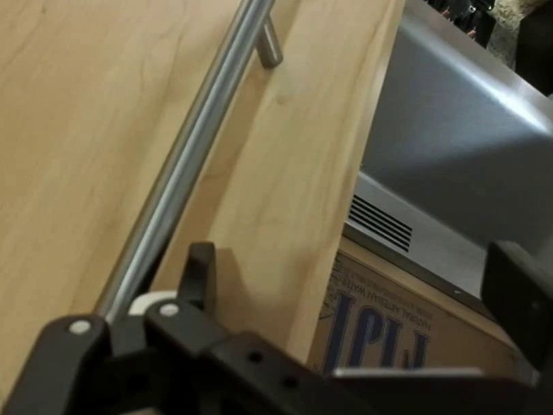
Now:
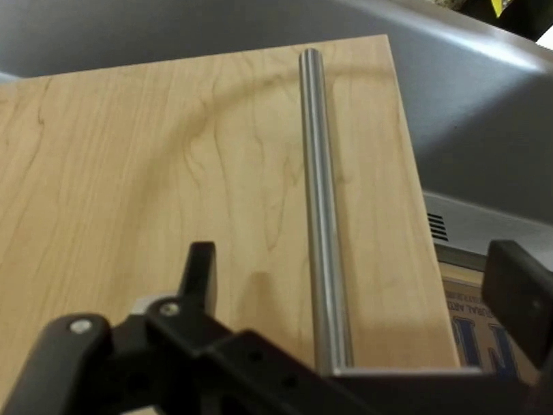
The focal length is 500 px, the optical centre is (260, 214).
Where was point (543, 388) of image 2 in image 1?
on the gripper
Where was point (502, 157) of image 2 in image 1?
[486, 195]
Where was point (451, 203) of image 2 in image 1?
[422, 216]
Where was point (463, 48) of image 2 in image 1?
[484, 92]
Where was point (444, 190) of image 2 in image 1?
[421, 203]
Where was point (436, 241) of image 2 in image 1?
[393, 248]
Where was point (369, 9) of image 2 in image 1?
[408, 32]
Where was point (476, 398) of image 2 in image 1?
on the gripper
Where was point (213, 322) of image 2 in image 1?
on the gripper
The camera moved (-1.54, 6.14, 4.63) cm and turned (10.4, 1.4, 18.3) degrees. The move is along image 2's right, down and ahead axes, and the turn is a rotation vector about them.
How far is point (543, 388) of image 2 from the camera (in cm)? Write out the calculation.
Match in image 1: it moves with the camera, so can't triangulate
Depth by eye ~ 8.3 cm
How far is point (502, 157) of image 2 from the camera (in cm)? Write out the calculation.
Match in image 1: (486, 195)
Lens distortion: small
Corrected for the turn = (486, 195) rotated by (-10.4, -1.4, -18.3) degrees = (468, 217)
Parallax in y = 217 - 157 = 60 px
Pixels from centre = 217 - 214 = 3 px
Depth = (focal length * move down - pixels from centre * move ahead) / parallax = (500 * 6.14 - 3 * 4.63) / 60 = (3070 - 13.89) / 60 = 3056.11 / 60 = 50.9 cm
